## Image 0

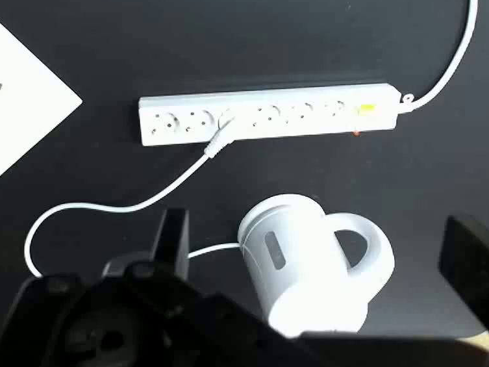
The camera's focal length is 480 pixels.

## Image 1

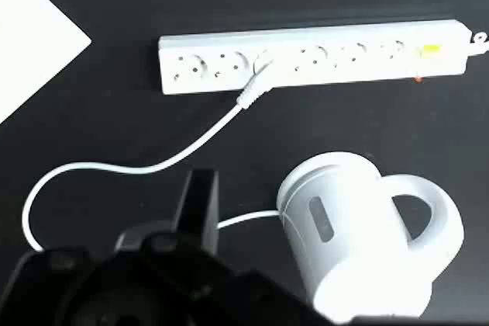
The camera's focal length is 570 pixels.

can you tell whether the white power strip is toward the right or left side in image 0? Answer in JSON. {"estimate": "right"}
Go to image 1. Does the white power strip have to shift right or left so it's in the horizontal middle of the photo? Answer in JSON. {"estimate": "left"}
